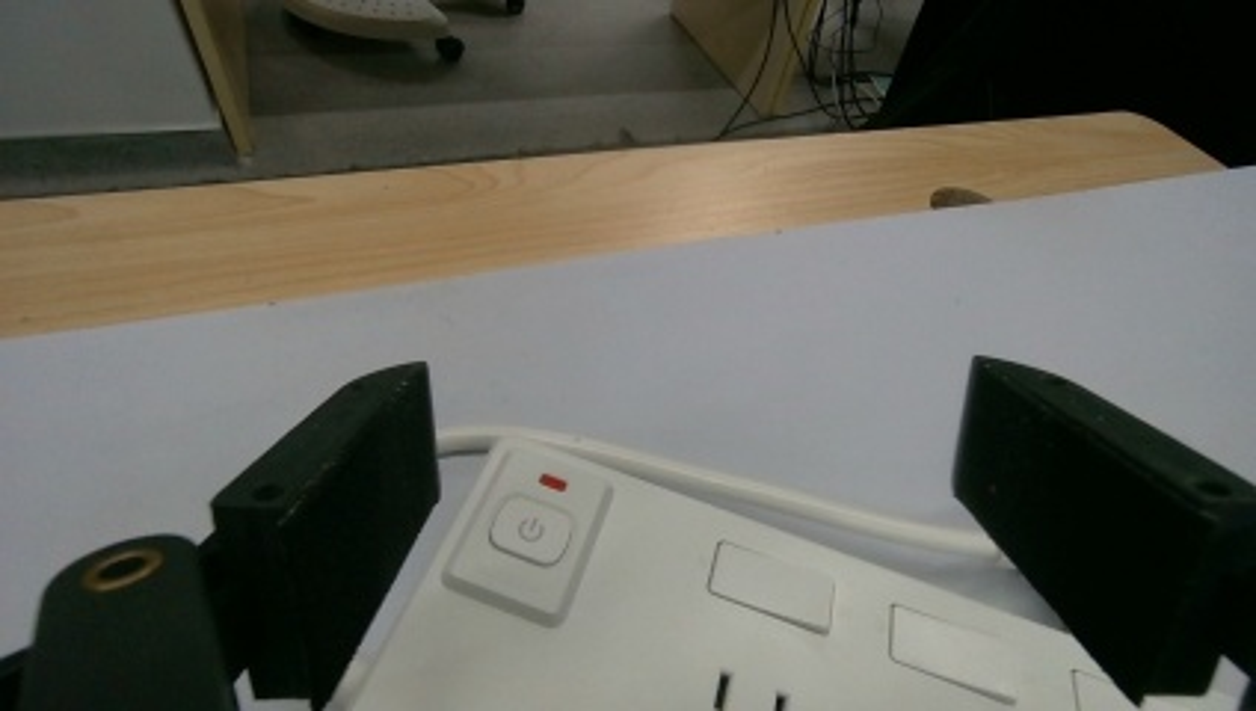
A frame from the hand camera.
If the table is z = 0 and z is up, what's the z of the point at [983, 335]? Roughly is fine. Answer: roughly 0 centimeters
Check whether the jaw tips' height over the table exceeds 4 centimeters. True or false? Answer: true
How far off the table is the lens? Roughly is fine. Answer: roughly 17 centimeters
